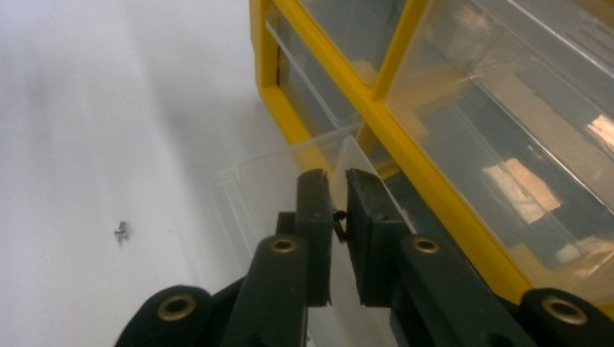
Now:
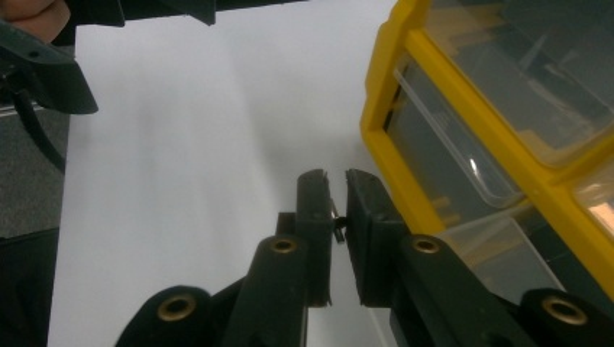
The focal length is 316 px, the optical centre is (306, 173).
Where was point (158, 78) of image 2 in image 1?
[50, 51]
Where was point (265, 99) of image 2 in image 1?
[167, 66]
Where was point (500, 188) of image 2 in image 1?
[345, 114]
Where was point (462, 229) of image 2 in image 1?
[303, 146]
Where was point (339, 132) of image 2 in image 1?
[241, 93]
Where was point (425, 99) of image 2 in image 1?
[290, 45]
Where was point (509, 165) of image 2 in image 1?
[345, 91]
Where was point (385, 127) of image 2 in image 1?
[278, 83]
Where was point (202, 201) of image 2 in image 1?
[100, 167]
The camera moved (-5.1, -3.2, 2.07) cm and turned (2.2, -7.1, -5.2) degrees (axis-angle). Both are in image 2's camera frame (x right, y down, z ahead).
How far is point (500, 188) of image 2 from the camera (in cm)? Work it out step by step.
Match in image 1: (345, 114)
Lens distortion: small
Without the rotation = (345, 114) rotated by (-2.2, 7.1, 5.2) degrees = (390, 131)
Parallax in x = 390 - 500 = -110 px
Pixels from centre = 390 - 306 = 84 px
Depth = (focal length * move right - pixels from centre * move ahead) / parallax = (316 * (-5.1) - 84 * 2.07) / (-110) = (-1611.6 - 173.88) / (-110) = -1785.48 / (-110) = 16.2 cm
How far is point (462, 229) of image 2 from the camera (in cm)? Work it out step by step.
Match in image 1: (303, 146)
Lens distortion: small
Without the rotation = (303, 146) rotated by (-2.2, 7.1, 5.2) degrees = (344, 160)
Parallax in x = 344 - 462 = -118 px
Pixels from centre = 344 - 306 = 38 px
Depth = (focal length * move right - pixels from centre * move ahead) / parallax = (316 * (-5.1) - 38 * 2.07) / (-118) = (-1611.6 - 78.66) / (-118) = -1690.26 / (-118) = 14.3 cm
